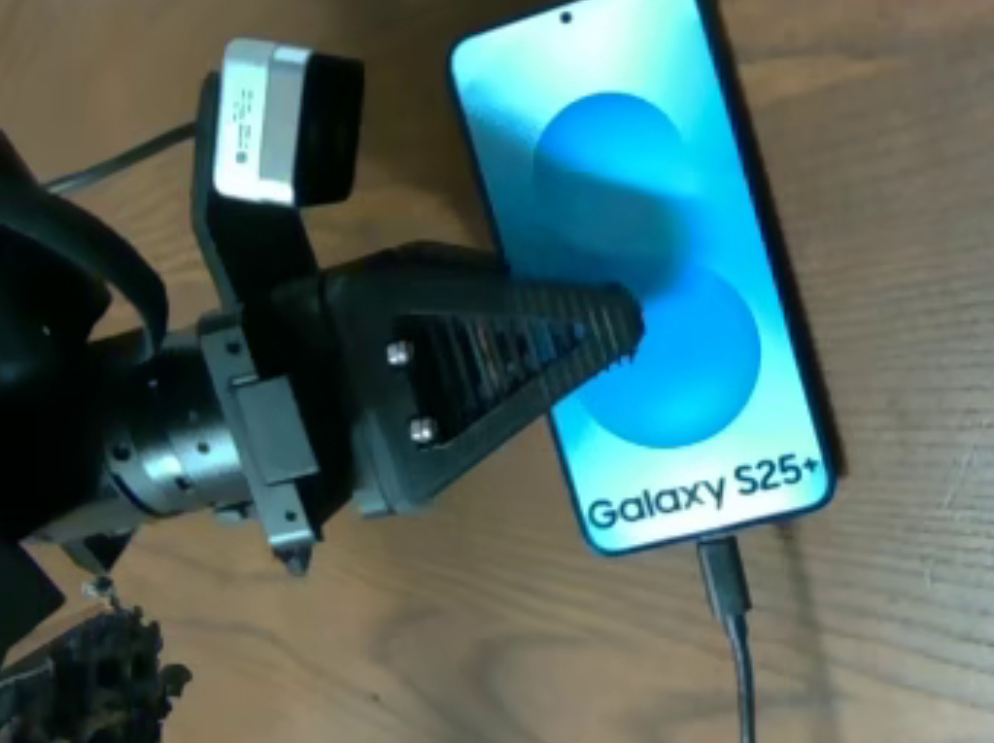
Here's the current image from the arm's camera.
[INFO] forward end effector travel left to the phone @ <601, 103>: 202 mm.
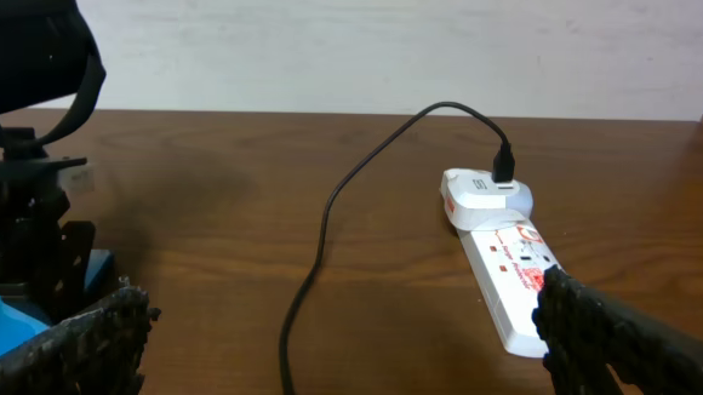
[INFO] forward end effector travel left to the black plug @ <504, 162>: 236 mm.
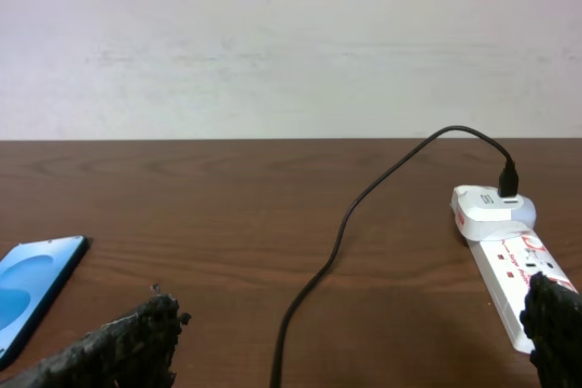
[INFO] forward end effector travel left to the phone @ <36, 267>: 205 mm.
